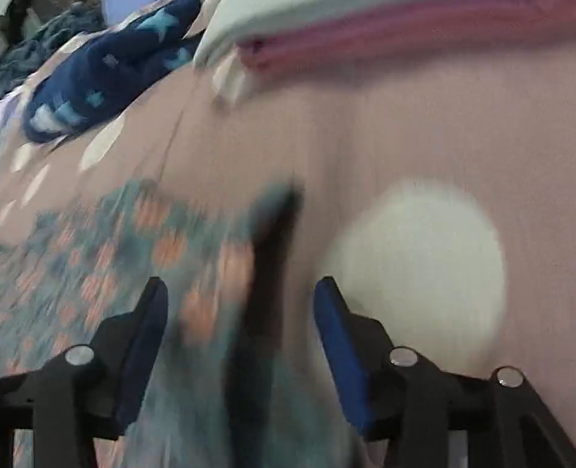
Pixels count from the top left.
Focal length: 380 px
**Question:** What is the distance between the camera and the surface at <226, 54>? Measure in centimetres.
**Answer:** Depth: 19.1 centimetres.

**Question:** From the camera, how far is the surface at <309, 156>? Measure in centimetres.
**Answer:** About 15.6 centimetres.

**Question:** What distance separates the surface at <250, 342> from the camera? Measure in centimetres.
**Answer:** Estimated at 12.8 centimetres.

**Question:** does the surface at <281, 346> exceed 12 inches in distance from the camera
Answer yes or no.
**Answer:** No

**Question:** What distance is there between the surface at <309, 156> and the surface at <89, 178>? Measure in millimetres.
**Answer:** About 233 millimetres.

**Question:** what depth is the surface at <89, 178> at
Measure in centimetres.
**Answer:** It's 29.7 centimetres away.

